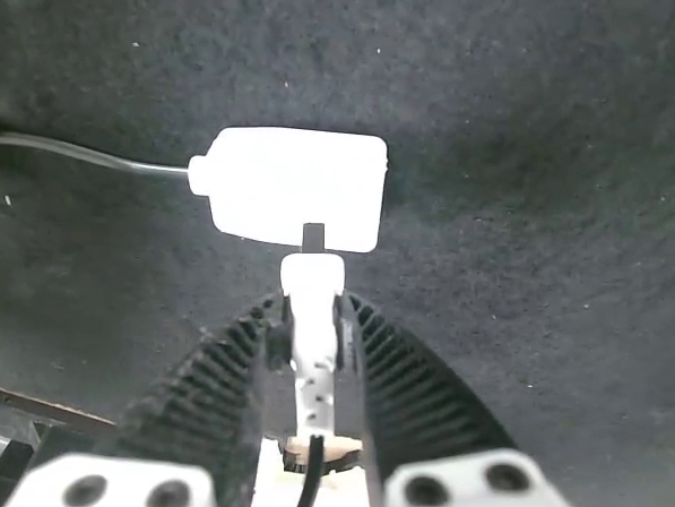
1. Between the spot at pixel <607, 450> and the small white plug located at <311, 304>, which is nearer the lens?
the small white plug located at <311, 304>
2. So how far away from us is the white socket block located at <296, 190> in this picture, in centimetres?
13.9 centimetres
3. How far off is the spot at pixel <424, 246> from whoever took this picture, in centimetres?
16.9 centimetres
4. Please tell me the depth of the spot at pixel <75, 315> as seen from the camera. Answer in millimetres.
208 millimetres
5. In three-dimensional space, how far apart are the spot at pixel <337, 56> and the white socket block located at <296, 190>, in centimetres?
3.6 centimetres
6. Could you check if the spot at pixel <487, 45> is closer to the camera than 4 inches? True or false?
false
